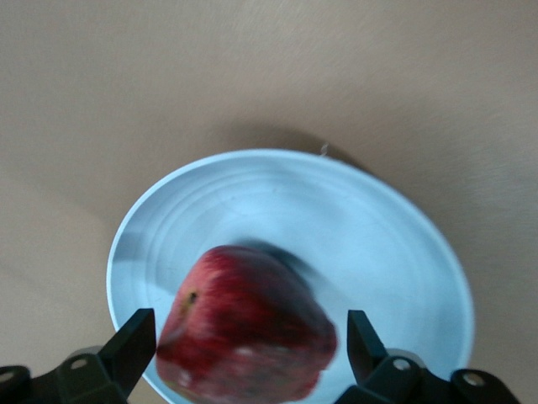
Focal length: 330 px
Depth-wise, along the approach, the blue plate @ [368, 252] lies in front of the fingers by 0.6in.
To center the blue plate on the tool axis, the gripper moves 2.5in to the right and 1.4in up.
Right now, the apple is 1.2in from the gripper tips.
